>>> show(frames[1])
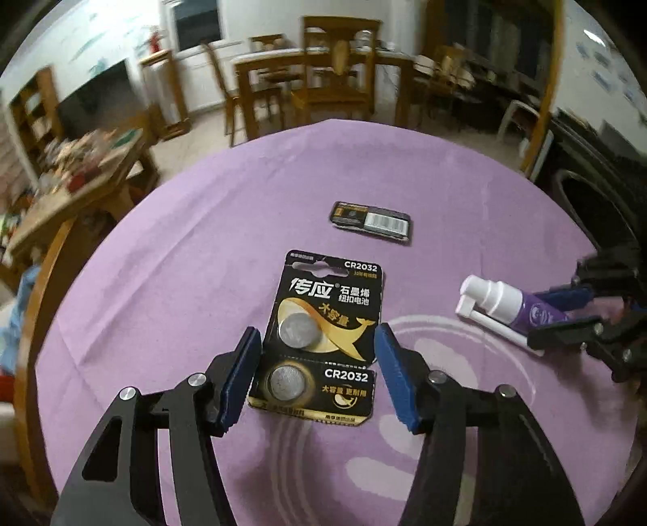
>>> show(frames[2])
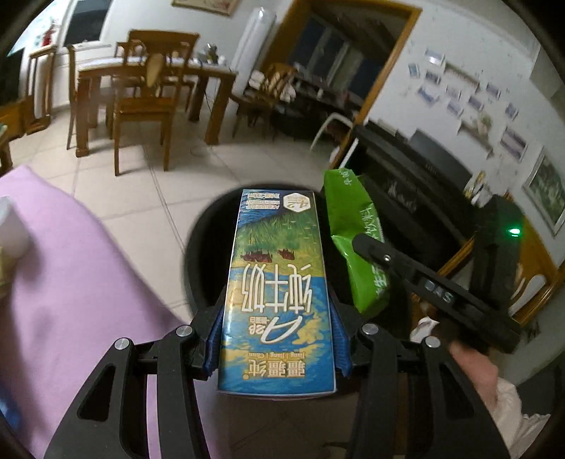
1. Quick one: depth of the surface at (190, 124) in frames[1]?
approximately 93.5 inches
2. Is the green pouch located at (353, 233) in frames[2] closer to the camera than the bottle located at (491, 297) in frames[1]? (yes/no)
no
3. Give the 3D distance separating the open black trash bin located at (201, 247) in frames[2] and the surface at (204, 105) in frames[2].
approximately 127.5 inches
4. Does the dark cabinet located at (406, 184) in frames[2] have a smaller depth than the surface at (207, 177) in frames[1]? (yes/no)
no
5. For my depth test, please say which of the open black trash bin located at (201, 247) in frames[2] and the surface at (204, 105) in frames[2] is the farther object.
the surface at (204, 105) in frames[2]
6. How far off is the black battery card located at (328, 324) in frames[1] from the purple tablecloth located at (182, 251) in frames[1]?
approximately 4.6 inches
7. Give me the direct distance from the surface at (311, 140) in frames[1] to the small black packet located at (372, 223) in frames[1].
approximately 6.2 inches
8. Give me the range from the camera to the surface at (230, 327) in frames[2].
approximately 3.2 inches
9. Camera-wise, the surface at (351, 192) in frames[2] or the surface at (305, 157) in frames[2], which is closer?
the surface at (351, 192) in frames[2]
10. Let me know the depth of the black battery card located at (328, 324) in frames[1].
approximately 5.0 inches
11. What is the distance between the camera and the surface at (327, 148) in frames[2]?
approximately 133.0 inches
